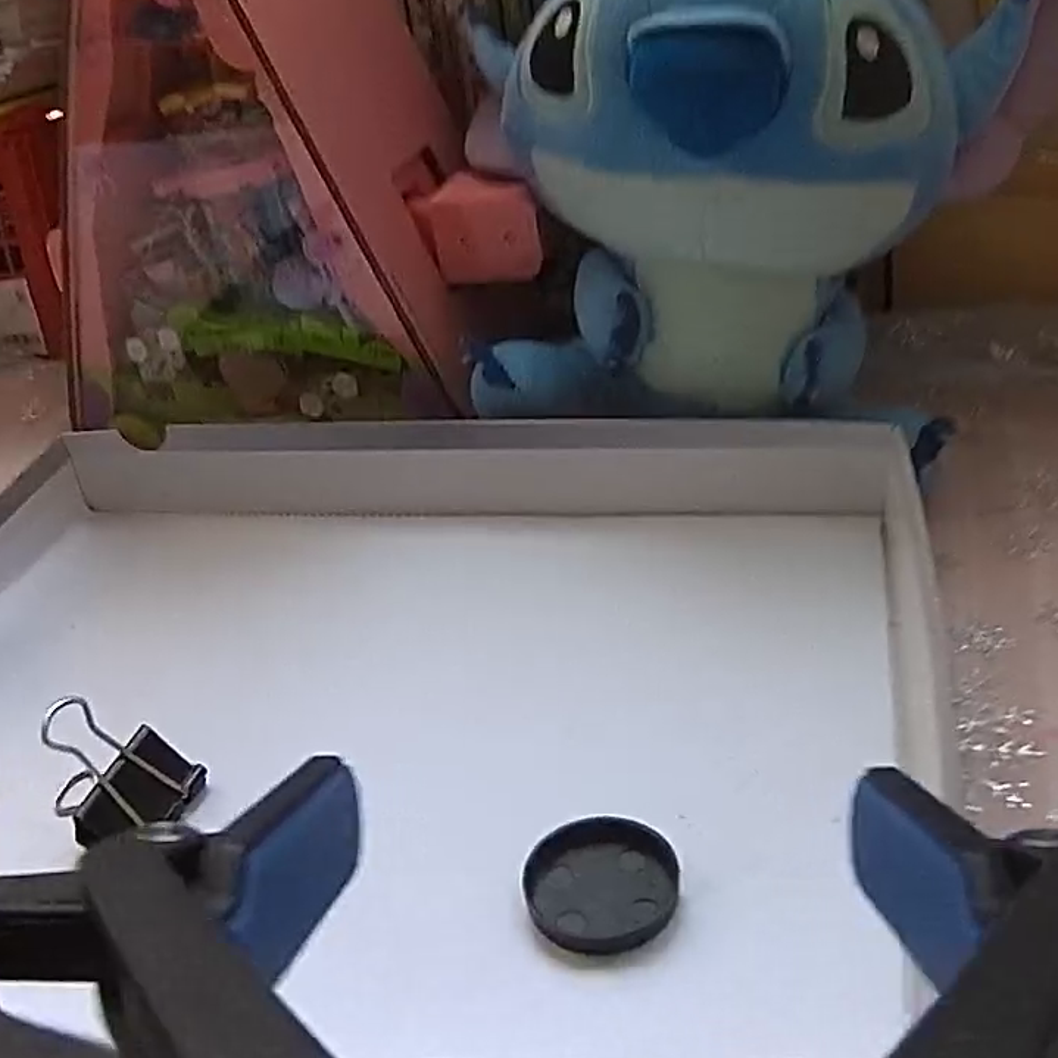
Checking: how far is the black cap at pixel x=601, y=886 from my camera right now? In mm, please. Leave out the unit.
229

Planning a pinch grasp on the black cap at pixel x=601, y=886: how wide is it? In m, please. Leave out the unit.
0.035

